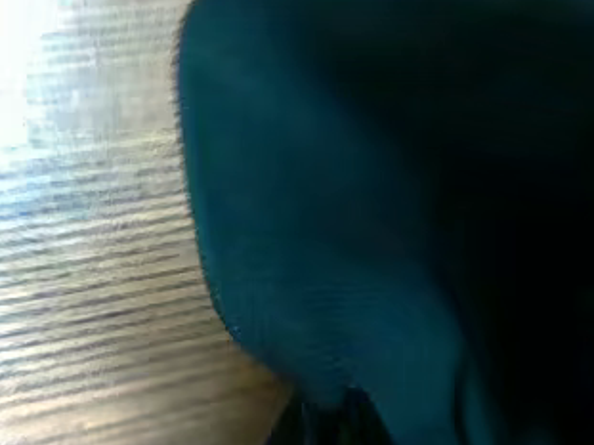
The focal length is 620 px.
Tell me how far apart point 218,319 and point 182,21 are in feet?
0.190

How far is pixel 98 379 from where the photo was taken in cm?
12.5

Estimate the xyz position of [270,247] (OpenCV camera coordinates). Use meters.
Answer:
(-0.005, 0.005, 0.119)

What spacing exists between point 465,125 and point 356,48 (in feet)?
0.085

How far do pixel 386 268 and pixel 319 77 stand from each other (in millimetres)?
40

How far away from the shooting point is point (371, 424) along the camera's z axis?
7.9 cm

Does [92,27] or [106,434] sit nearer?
[92,27]

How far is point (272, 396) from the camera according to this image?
135 mm

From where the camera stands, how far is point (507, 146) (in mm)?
119

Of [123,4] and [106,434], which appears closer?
[123,4]

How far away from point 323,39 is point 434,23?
0.021m

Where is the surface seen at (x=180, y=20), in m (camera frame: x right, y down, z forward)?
(-0.020, -0.035, 0.108)

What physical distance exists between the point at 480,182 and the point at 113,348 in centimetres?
7.9

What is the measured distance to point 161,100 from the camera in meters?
0.112

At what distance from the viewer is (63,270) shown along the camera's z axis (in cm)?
11.7

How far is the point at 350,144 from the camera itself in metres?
0.115

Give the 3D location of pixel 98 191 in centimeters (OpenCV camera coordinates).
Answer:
(-3.6, -0.6, 11.4)

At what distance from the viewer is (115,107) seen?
0.362 ft

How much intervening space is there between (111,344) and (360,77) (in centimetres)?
7.0

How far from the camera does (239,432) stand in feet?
0.447
